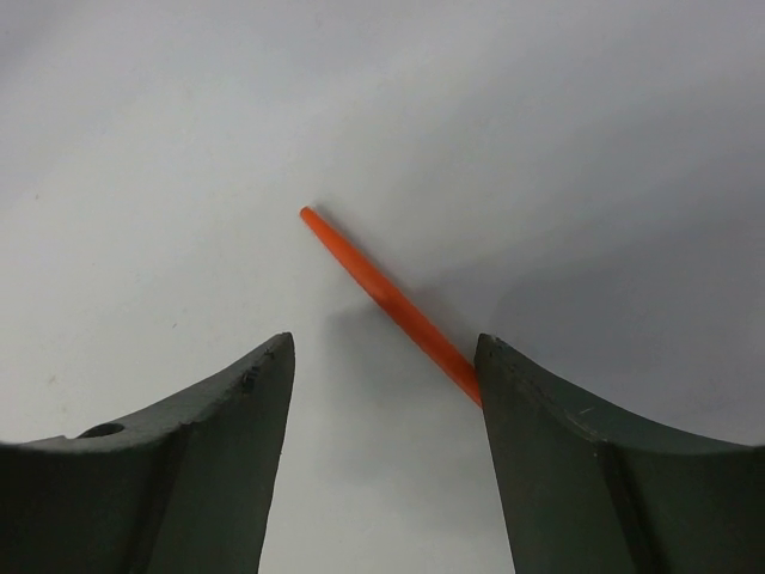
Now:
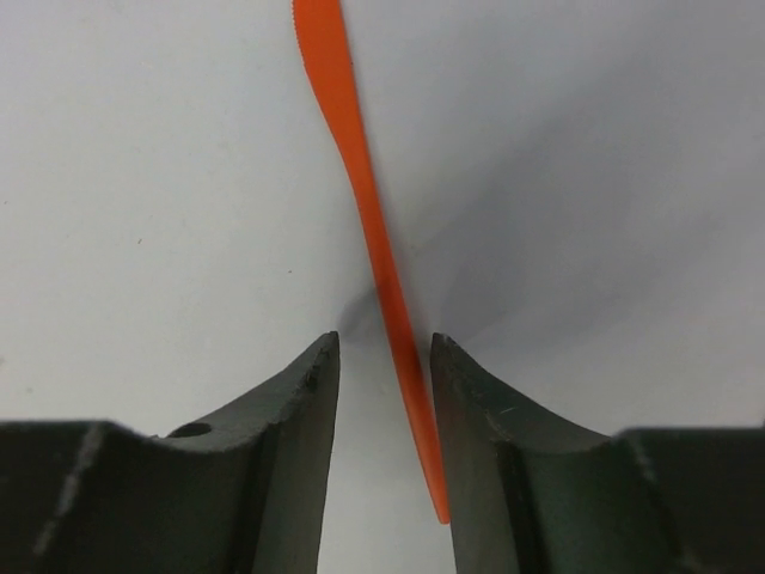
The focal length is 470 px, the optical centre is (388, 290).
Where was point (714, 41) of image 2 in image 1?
[683, 305]
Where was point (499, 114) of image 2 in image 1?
[476, 310]
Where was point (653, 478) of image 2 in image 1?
on the gripper
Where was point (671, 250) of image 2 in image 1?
hidden
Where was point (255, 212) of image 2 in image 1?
[259, 326]
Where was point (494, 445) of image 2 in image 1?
on the gripper
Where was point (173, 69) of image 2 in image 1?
[230, 197]
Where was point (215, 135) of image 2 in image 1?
[246, 256]
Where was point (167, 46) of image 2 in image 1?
[230, 178]
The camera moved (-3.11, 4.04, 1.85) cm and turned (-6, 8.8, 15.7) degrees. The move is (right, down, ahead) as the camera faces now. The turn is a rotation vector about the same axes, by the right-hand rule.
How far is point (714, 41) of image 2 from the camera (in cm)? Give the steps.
Match in image 1: (683, 305)
Lens distortion: small
With the camera's turn undone = (683, 305) rotated by (6, -8.8, -15.7) degrees = (581, 191)
Shift in y = 191 - 41 = 150 px
Pixels from centre = 191 - 290 = -99 px
Depth = (focal length · move down - pixels from centre · move ahead) / shift = (470 · 4.04 - (-99) · 1.85) / 150 = (1898.8 - (-183.15)) / 150 = 2081.95 / 150 = 13.9 cm
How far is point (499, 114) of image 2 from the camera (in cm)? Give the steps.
Match in image 1: (476, 310)
Lens distortion: small
With the camera's turn undone = (476, 310) rotated by (6, -8.8, -15.7) degrees = (399, 247)
Shift in y = 247 - 114 = 133 px
Pixels from centre = 247 - 290 = -43 px
Depth = (focal length · move down - pixels from centre · move ahead) / shift = (470 · 4.04 - (-43) · 1.85) / 133 = (1898.8 - (-79.55)) / 133 = 1978.35 / 133 = 14.9 cm
